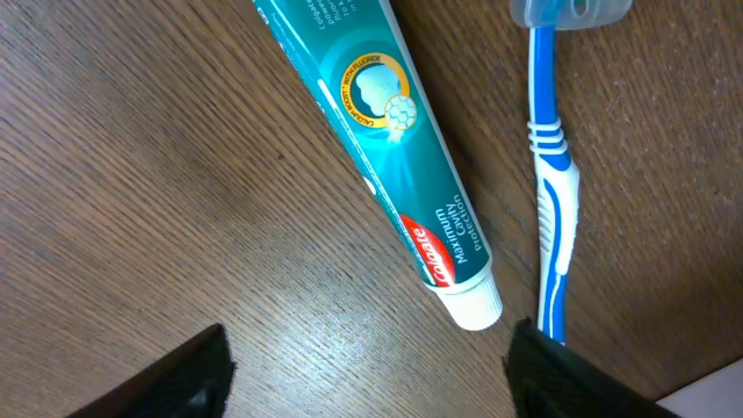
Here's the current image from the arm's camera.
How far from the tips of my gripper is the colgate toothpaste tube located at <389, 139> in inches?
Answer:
Approximately 2.0 in.
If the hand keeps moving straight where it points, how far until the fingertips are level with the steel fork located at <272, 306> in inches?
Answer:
This image doesn't seem to have a steel fork in it.
